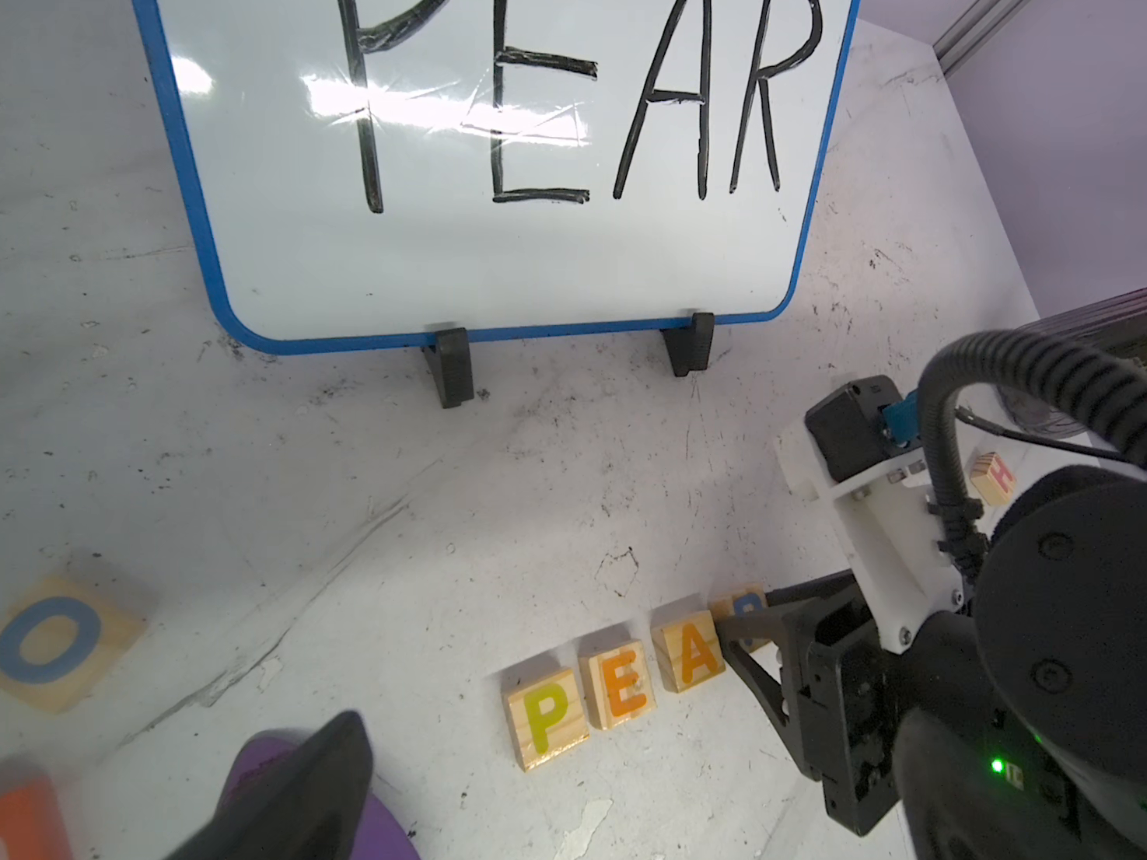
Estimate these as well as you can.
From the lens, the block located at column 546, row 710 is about 224 mm away.
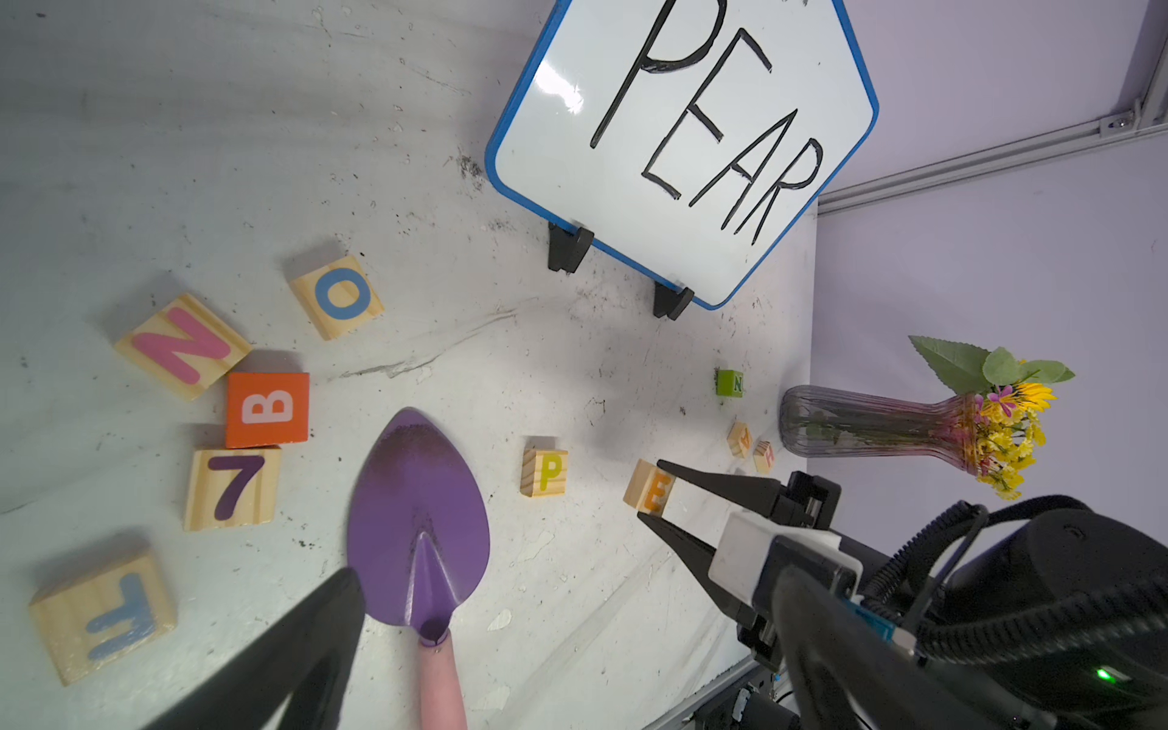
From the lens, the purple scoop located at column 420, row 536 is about 213 mm away.
